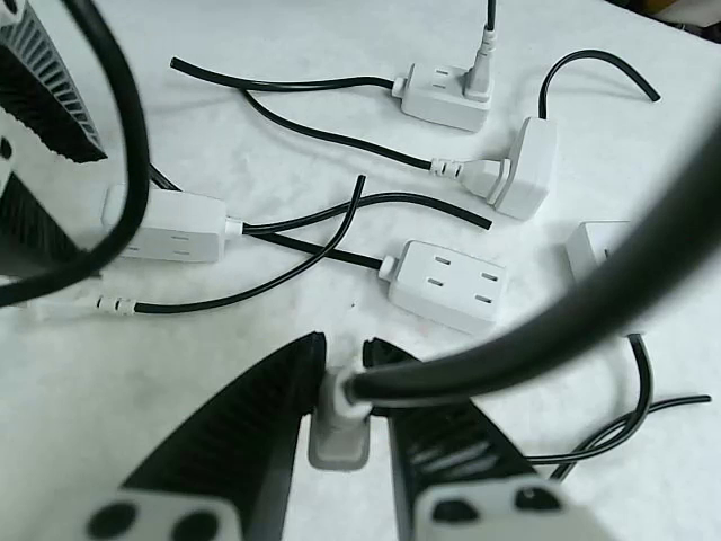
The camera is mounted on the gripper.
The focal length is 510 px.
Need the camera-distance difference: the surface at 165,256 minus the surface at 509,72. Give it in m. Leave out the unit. -0.104
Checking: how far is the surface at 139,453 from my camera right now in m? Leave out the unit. 0.199
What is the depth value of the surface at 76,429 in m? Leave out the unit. 0.201
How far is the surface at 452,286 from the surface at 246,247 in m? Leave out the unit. 0.100
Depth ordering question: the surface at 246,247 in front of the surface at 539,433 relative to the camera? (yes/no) no
